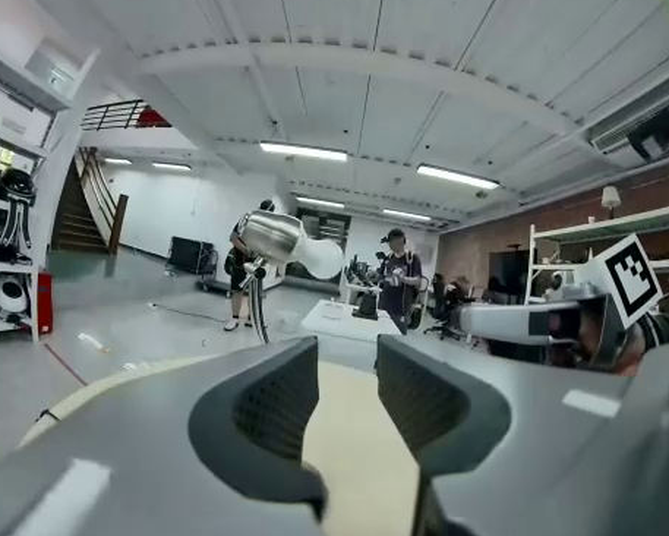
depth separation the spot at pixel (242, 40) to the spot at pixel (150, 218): 10.0ft
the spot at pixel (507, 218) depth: 12.2ft
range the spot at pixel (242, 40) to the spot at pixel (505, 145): 10.6ft
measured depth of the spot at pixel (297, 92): 6.7ft
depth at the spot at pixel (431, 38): 3.5ft
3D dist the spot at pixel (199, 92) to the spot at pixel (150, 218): 11.6ft
